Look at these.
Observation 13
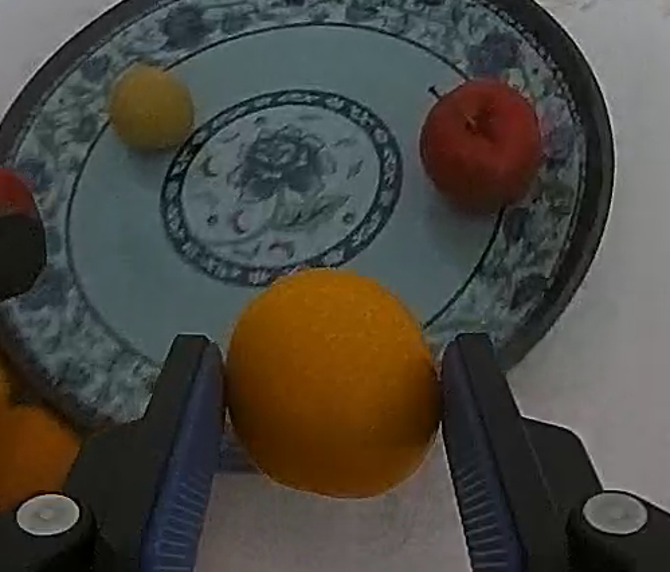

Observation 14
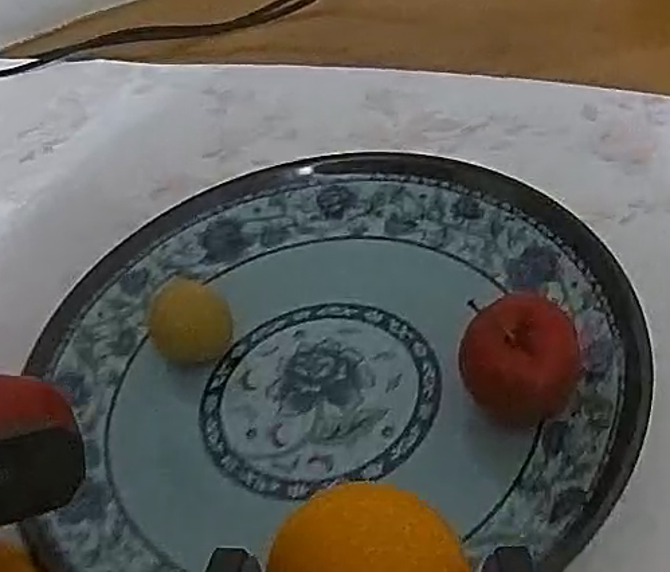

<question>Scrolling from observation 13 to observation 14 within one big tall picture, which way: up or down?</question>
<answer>Up</answer>
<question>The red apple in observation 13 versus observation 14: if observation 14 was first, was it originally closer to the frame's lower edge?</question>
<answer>Yes</answer>
